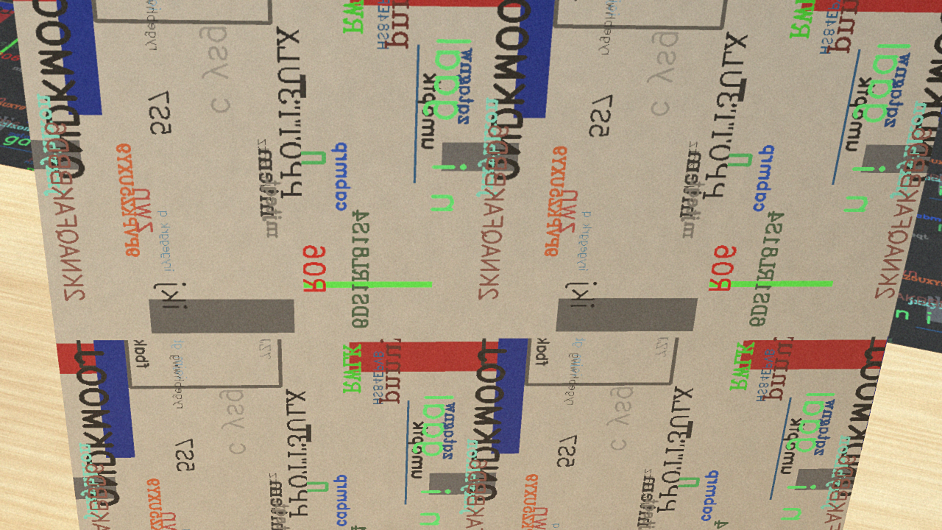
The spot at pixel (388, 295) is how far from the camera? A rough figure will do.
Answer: The depth is 30 cm.
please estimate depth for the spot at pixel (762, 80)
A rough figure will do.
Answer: 28 cm.
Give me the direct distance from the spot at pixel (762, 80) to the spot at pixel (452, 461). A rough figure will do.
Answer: Approximately 10 cm.
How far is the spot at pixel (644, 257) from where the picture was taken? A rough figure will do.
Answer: That's 30 cm.
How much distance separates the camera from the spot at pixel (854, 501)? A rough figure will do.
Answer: Approximately 45 cm.
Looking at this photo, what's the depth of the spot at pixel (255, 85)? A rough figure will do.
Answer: Depth: 28 cm.
